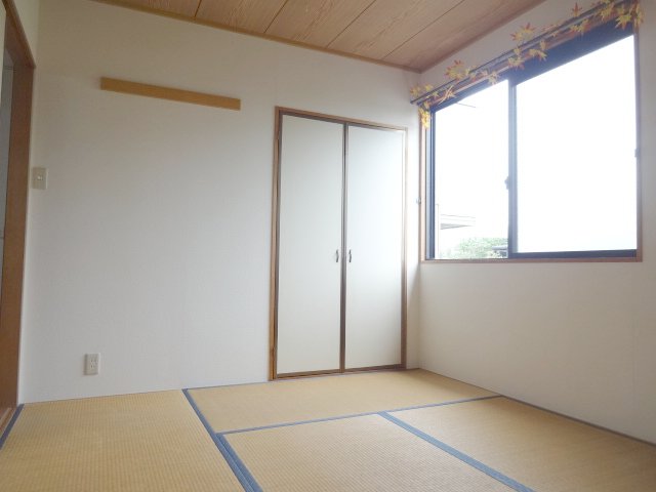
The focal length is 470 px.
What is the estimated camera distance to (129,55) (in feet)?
9.70

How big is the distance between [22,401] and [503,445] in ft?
8.37

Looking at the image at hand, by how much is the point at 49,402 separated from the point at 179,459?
4.03 feet

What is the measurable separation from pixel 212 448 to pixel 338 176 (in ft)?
6.90

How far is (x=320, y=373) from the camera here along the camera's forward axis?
341 centimetres

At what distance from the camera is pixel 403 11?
9.77ft

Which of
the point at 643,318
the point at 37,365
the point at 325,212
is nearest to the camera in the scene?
the point at 643,318

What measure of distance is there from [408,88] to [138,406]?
9.90ft

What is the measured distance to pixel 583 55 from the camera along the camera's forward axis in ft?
8.68

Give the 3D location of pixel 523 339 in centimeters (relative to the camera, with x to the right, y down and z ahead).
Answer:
(118, 57, 285)

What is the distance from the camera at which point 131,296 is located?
2.91 metres

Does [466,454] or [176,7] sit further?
[176,7]

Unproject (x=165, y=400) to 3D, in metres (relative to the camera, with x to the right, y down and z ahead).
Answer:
(-0.95, 0.90, 2.76)

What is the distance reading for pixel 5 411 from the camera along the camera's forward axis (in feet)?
8.14

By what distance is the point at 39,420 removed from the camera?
238 cm

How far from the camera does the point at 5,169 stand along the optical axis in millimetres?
2689

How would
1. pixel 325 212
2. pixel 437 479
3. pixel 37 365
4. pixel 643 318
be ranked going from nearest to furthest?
1. pixel 437 479
2. pixel 643 318
3. pixel 37 365
4. pixel 325 212

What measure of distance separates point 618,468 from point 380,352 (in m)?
1.89

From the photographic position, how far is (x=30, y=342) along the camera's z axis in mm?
2676

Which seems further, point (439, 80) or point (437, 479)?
point (439, 80)

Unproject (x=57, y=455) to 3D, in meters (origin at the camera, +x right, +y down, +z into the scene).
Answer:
(-1.12, 0.87, 1.96)

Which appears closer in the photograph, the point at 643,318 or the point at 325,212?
the point at 643,318

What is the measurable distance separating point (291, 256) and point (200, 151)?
3.09ft
